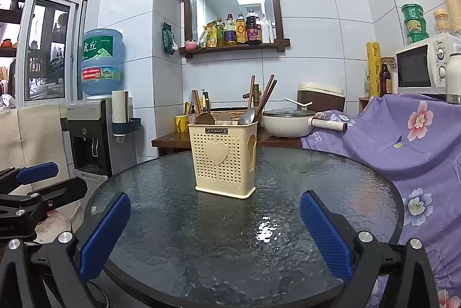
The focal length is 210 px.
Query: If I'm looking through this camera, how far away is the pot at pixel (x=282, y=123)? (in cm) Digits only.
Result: 97.6
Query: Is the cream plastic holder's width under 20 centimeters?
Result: Yep.
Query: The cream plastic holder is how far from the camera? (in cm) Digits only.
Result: 43.4
